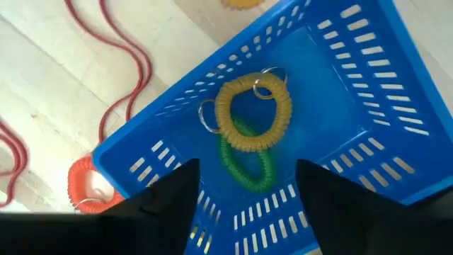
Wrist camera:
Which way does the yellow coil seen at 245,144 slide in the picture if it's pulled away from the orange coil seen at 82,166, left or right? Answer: right
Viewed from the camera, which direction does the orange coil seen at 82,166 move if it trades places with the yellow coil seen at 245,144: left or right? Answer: right
